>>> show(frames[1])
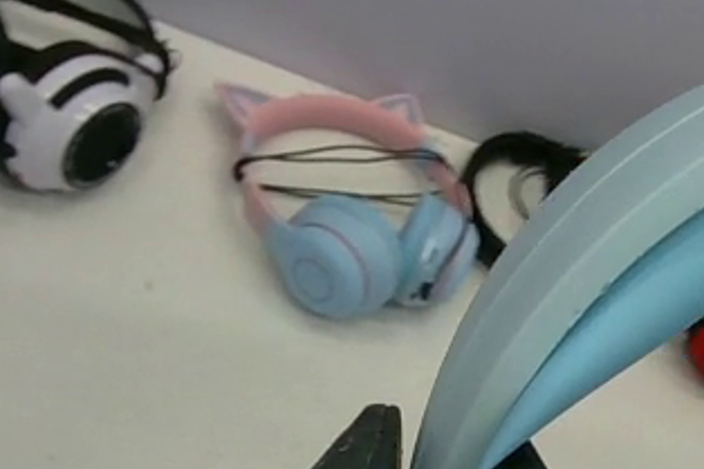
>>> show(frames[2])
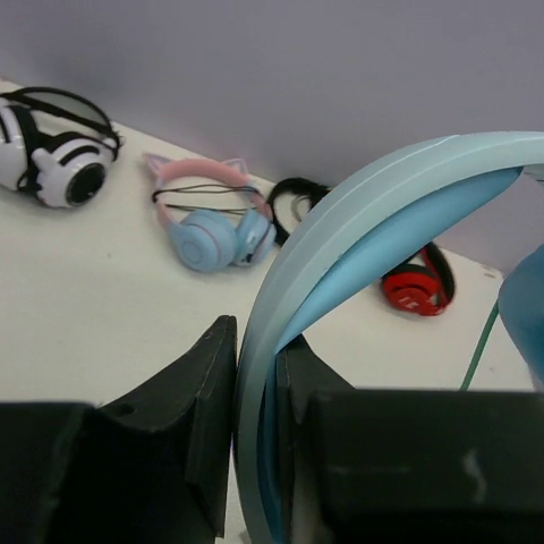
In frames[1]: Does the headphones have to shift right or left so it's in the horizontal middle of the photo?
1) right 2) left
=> 1) right
